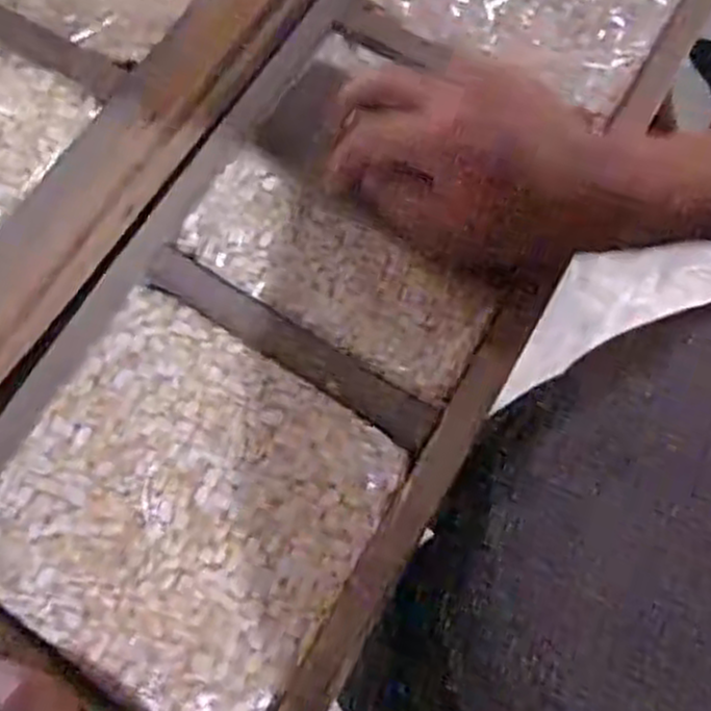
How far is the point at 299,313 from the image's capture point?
1.453ft

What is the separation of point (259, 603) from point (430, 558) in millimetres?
85

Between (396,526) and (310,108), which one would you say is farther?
(310,108)

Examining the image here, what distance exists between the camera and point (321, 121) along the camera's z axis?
0.468 m

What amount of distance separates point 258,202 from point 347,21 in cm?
13.3

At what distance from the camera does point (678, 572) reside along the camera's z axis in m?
0.407

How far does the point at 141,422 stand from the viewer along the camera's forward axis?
1.388 feet

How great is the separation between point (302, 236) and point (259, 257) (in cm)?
2.7

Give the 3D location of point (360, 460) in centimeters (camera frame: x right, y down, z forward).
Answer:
(0.1, 5.1, 42.3)

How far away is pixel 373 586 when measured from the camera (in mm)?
412

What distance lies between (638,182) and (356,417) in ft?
0.661

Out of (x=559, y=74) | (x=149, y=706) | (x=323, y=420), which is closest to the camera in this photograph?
(x=149, y=706)

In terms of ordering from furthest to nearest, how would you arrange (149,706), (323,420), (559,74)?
(559,74) → (323,420) → (149,706)

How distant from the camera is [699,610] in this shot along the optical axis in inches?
15.82

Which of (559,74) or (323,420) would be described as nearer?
(323,420)

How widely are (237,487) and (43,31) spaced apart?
0.272 metres

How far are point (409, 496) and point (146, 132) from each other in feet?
0.768

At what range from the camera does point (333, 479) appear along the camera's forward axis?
0.420 meters

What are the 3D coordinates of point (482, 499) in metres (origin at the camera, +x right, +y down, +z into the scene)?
(0.061, 0.068, 0.422)

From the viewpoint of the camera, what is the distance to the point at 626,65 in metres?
0.489

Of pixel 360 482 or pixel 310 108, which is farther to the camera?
pixel 310 108

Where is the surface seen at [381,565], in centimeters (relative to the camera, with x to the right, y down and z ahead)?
(1.1, 9.8, 41.3)

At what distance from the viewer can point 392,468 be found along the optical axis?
1.388ft
